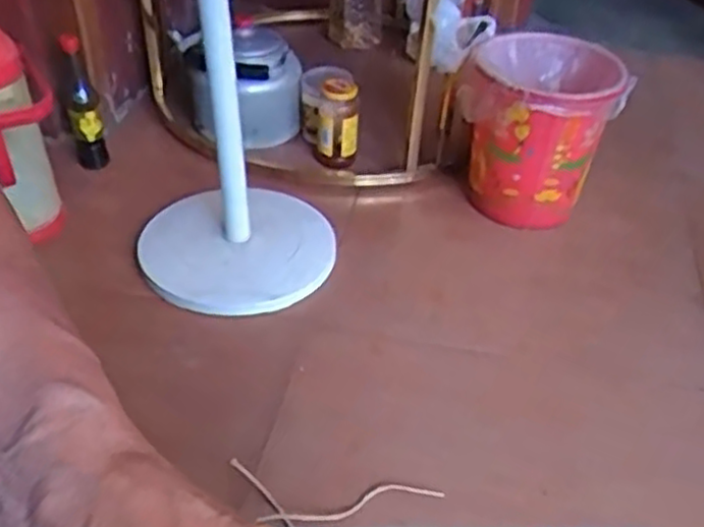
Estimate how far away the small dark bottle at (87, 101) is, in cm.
128.4
